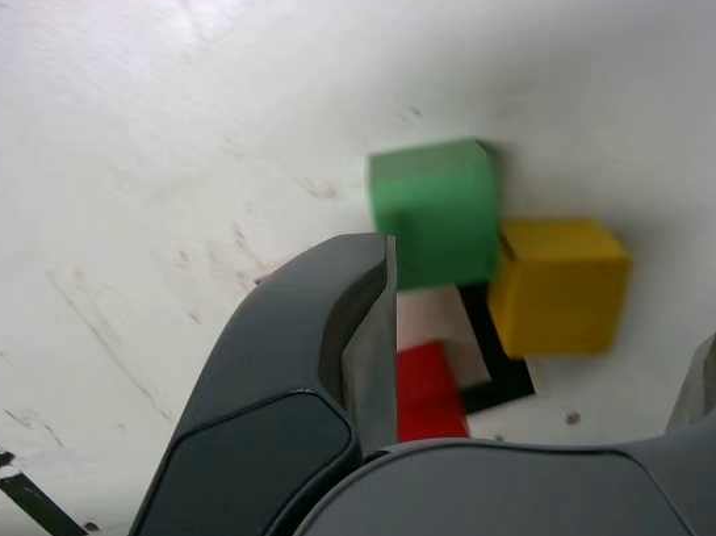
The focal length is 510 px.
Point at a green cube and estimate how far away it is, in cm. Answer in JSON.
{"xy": [435, 192], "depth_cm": 15.8}
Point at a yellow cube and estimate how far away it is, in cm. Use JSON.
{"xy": [557, 293], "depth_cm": 17.2}
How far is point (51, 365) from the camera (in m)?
0.244
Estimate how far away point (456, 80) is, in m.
0.177
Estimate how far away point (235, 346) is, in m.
0.087
